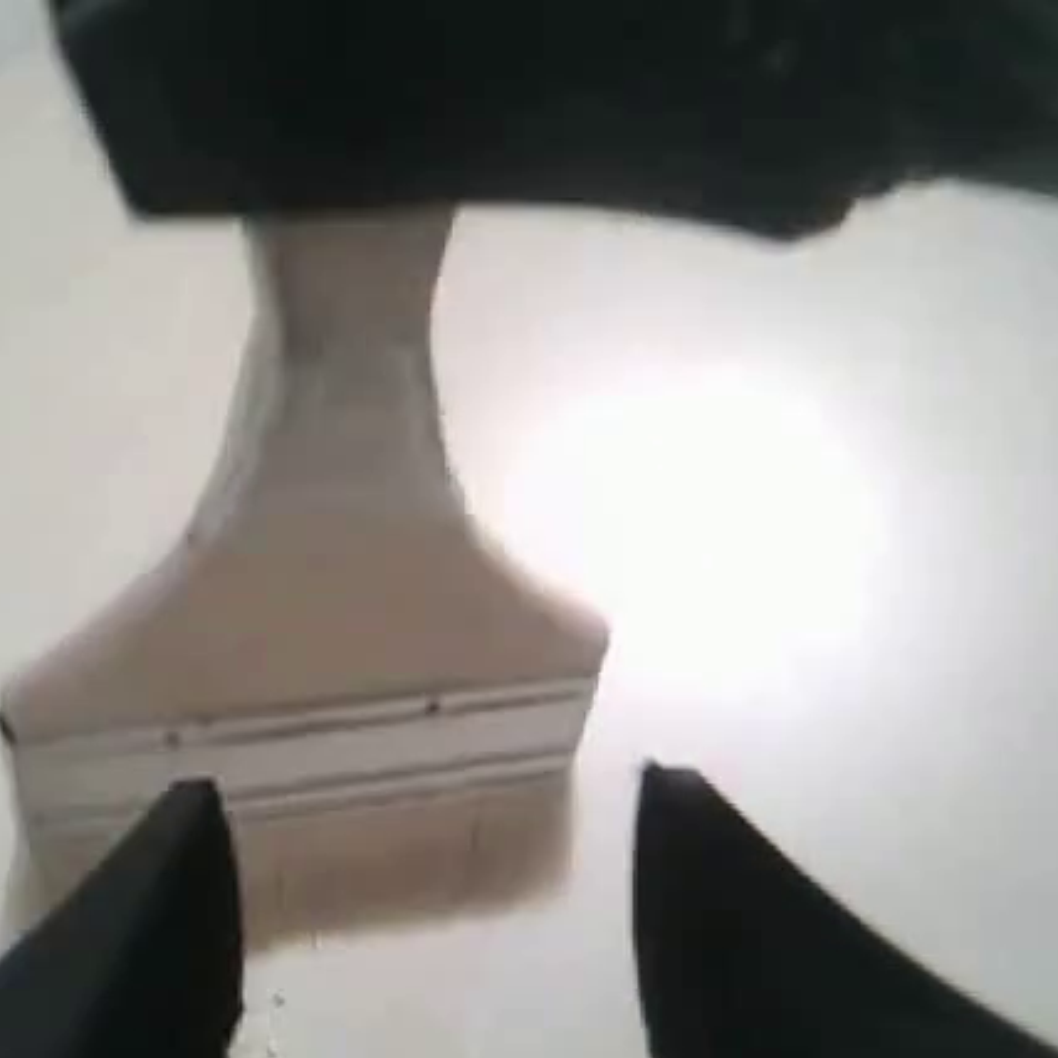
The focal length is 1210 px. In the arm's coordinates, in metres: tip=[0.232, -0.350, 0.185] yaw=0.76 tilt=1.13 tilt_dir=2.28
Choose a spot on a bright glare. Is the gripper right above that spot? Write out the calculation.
Bright glare: at (700, 532)
Where the gripper would land: below the image
Offset right in the image ≈ 0.128 m
Offset up in the image ≈ 0.259 m
Image right, in the arm's axes = (cos(yaw), sin(yaw)) = (cos(0.76), sin(0.76)) = (0.725, 0.689)
Image up, in the arm's axes = (-sin(yaw), cos(yaw)) = (-0.689, 0.725)
Move = offset right × image right + offset up × image up = 0.128 × (0.725, 0.689) + 0.259 × (-0.689, 0.725) = (-0.086, 0.276) m
New position = tip + move = (0.232, -0.350) + (-0.086, 0.276) = (0.146, -0.074) m
Length of the move = √((-0.086)² + 0.276²) = 0.289 m
Lined up (within 0.02 m)? 0.289 ≥ 0.02, so no
